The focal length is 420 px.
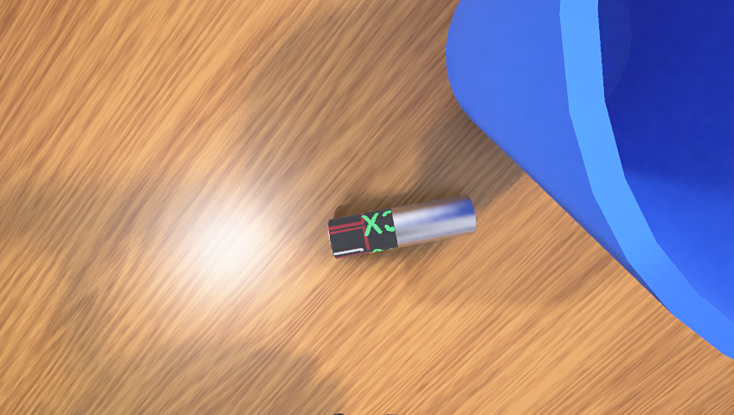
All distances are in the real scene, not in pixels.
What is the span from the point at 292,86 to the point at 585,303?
13.9 centimetres

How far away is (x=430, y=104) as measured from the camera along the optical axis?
0.472 ft

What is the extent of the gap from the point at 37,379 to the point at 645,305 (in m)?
0.248

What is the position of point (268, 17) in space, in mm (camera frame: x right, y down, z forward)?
(-32, -61, 135)

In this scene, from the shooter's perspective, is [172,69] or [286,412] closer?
[172,69]

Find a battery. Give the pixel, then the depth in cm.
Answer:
(402,226), 14.1 cm

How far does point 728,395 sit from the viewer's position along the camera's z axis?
18.0 centimetres

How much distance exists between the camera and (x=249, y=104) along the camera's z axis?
5.62 inches

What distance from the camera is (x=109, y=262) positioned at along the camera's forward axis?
0.158 meters

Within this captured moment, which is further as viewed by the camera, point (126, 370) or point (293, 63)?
point (126, 370)

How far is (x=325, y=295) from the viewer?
0.163m

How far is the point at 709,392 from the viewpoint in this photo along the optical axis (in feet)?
0.587

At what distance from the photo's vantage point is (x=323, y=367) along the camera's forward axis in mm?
172

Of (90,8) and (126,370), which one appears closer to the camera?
(90,8)

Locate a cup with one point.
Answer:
(652, 120)

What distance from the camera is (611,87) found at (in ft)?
0.457

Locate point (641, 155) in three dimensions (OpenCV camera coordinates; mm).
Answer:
(72, -14, 110)

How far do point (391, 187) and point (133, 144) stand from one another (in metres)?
0.091

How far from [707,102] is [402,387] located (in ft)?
0.469
